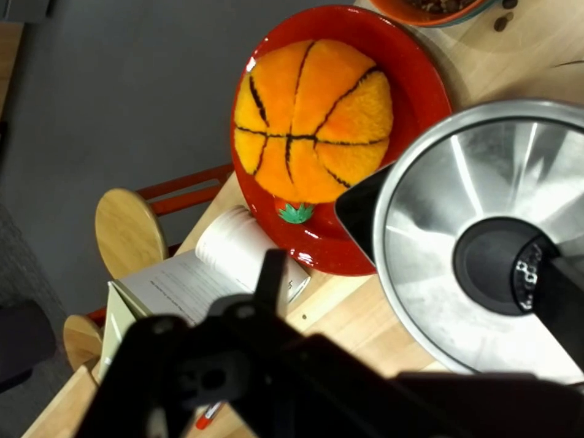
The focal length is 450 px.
Query: What's the camera depth reading for the orange plush ball at (318, 121)?
Result: About 34.8 centimeters from the camera.
Query: How far off is point (433, 378) from whoever took this picture?
Result: Maybe 9.5 centimeters.
Query: Estimate the camera's range to point (35, 330).
Result: Around 370.9 centimeters.
Query: What distance separates the red plate at (419, 115) from the camera?
Result: About 37.7 centimeters from the camera.
Query: Is point (400, 270) less than 50 centimeters out from the lens? (yes/no)
Result: yes
Query: What distance separates point (31, 199) from the camera?
Result: It's 345.8 centimeters away.
Query: How far from the camera would you say point (221, 42) is?
Result: Maybe 190.5 centimeters.
